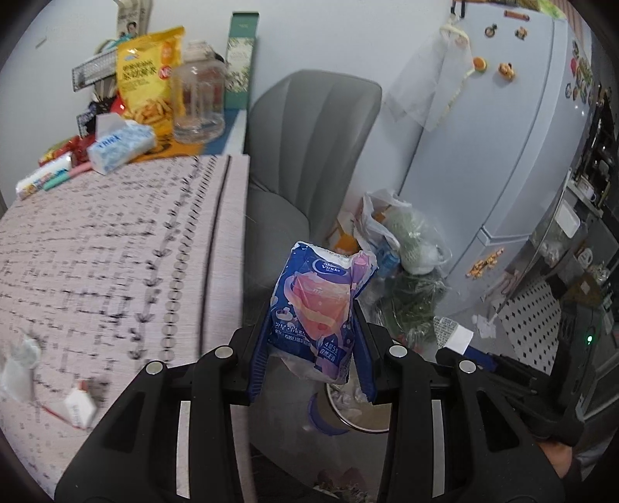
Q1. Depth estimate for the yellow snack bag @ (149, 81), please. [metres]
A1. 0.369 m.

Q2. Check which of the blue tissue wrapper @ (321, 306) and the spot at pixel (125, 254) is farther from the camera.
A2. The spot at pixel (125, 254).

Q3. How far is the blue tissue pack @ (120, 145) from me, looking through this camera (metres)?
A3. 0.314 m.

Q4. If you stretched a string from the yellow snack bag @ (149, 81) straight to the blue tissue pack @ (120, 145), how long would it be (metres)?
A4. 0.215 m.

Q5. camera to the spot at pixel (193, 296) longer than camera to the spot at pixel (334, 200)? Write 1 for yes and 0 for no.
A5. 0

